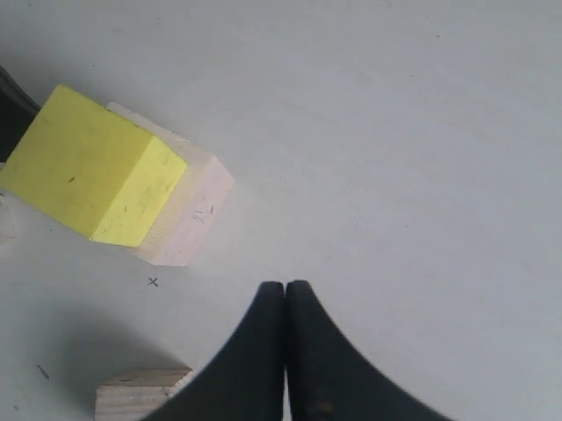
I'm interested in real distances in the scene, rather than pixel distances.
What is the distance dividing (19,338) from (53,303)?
3.6 cm

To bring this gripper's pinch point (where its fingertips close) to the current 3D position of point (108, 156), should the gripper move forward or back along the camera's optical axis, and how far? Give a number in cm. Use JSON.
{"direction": "forward", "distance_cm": 9.6}

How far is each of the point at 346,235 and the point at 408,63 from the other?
15.3 centimetres

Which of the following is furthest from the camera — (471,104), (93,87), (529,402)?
(93,87)

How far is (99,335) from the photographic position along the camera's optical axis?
13.36 inches

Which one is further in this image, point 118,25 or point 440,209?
point 118,25

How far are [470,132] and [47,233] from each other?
1.153 ft

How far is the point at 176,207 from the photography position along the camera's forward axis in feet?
0.887

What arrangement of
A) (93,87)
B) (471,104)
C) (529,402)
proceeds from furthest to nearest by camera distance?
(93,87)
(471,104)
(529,402)

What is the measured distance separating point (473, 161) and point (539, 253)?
0.082m

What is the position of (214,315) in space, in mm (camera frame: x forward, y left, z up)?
(334, 51, -94)

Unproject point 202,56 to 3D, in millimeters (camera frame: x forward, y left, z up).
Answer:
(378, 68, 119)

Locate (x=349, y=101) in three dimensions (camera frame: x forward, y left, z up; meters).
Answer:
(0.359, -0.058, 0.077)

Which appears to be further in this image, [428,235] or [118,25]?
[118,25]

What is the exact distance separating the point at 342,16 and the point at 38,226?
311 mm

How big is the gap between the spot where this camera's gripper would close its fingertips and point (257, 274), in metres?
0.220

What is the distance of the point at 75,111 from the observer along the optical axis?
0.222m

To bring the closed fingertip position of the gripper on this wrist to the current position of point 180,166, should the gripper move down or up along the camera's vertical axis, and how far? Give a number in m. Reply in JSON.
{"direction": "up", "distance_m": 0.050}

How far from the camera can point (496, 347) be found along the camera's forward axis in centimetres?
31.2

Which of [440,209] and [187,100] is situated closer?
[440,209]

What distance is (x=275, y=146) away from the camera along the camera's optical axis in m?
0.357

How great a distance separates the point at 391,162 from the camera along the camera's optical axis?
346mm

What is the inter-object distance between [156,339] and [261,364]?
286mm

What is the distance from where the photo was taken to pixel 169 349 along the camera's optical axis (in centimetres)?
33.3

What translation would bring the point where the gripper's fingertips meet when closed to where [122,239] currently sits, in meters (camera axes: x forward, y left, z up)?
(0.126, 0.091, 0.008)

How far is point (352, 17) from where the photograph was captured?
37.4cm

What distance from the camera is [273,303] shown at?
3.97 inches
